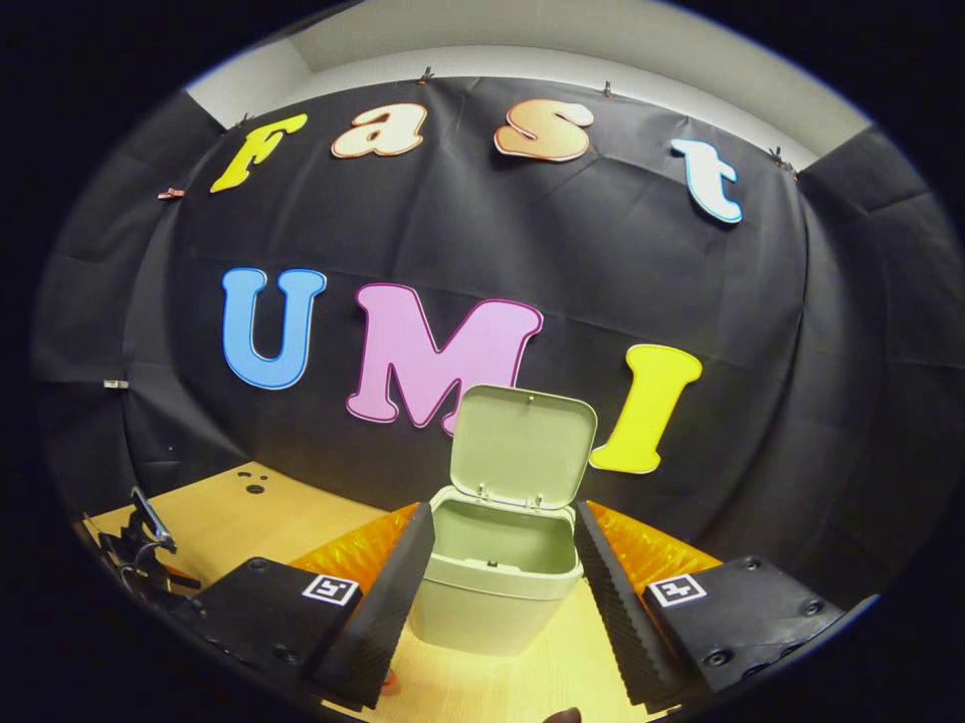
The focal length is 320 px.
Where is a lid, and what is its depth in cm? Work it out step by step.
Position in the image: (525, 430)
Endpoints: (454, 434), (587, 460)
Apparent span = √((587 − 454)² + (460 − 434)²) = 136 px
Real span ≈ 19.4 cm
Depth = focal length × real span ÷ apparent span = 320 × 19.4 ÷ 136 = 45.6 cm
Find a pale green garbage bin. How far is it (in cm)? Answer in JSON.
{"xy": [502, 573], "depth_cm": 25.5}
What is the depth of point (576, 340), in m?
0.559
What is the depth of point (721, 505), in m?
0.599
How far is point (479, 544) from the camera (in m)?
0.482
